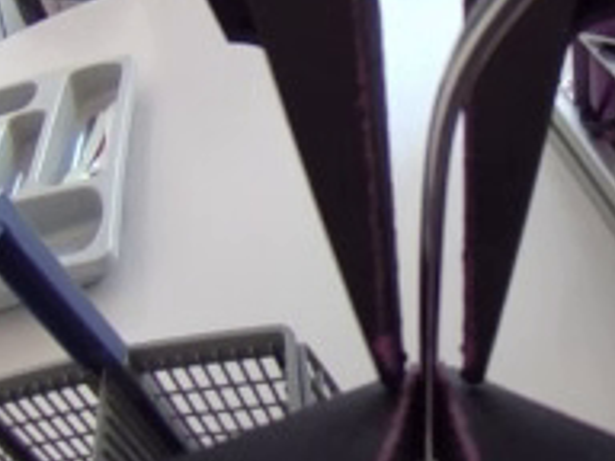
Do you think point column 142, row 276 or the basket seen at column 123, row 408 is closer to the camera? basket seen at column 123, row 408
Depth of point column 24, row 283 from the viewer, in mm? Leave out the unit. 226
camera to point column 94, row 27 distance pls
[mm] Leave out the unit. 833
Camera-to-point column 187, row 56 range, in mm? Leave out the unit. 703
